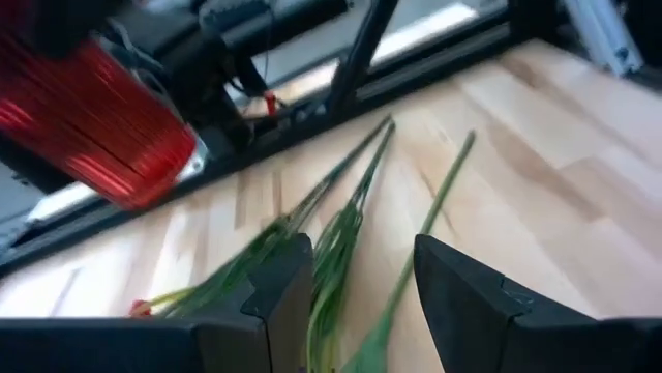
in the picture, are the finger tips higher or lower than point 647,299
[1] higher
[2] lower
[1]
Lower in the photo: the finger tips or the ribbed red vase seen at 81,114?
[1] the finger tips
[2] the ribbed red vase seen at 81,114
[1]
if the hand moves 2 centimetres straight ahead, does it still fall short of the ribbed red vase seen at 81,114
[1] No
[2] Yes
[2]
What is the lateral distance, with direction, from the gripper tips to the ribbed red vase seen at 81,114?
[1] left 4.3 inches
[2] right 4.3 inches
[1]
